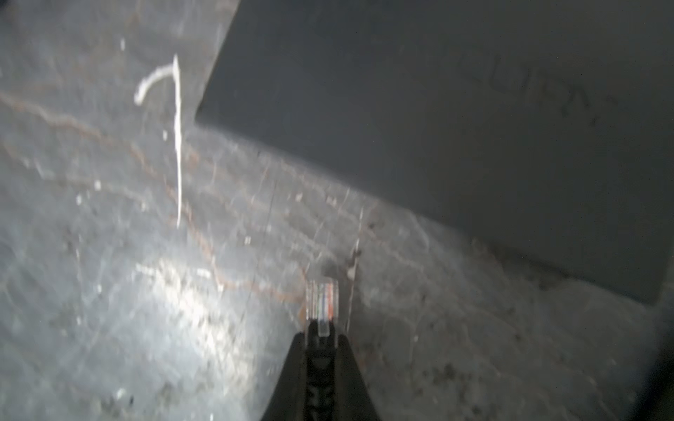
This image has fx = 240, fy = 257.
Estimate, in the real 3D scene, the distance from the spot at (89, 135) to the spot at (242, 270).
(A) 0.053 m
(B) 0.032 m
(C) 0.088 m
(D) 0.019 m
C

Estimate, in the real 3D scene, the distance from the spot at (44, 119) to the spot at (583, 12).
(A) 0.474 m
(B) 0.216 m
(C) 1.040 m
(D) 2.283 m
B

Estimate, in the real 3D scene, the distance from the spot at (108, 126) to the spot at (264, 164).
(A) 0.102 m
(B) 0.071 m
B

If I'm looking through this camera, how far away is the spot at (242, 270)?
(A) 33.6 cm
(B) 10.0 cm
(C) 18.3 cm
B

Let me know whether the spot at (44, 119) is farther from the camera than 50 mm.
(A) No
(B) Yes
B

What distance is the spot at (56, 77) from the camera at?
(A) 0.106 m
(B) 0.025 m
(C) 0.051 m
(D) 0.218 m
A

